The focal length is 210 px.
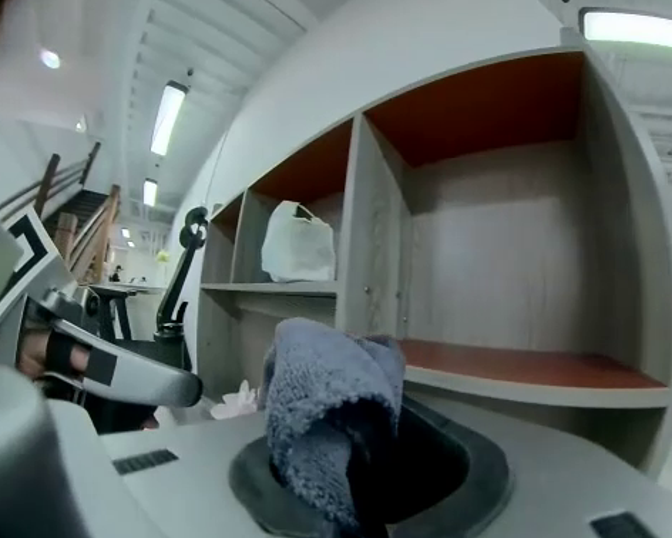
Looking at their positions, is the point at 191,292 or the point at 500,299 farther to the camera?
the point at 191,292

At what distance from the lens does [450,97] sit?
0.18 m

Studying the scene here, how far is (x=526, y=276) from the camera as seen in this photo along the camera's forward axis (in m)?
0.18

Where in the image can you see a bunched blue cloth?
(328,393)

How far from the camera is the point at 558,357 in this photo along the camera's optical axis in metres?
0.13

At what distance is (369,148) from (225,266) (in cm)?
61.6

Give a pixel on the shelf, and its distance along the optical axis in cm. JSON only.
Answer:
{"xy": [534, 365], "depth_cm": 11.6}

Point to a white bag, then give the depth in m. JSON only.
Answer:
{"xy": [299, 246], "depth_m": 0.256}

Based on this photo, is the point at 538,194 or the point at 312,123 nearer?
the point at 538,194

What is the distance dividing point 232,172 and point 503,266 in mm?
1265

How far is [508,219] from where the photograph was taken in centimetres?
20.5

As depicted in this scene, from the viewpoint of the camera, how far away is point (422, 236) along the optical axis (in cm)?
28.9

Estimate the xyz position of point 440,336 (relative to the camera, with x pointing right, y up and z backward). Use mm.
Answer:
(133, -87, -245)

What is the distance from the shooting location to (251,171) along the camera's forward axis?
2.828ft

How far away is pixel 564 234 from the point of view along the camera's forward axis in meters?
0.15

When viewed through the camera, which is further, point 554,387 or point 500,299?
point 500,299

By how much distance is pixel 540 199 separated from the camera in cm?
17.9

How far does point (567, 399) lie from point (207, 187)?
2.04 m

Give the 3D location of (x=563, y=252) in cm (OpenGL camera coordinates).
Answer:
(24.0, 2.4, -15.4)

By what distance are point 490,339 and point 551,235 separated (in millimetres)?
142
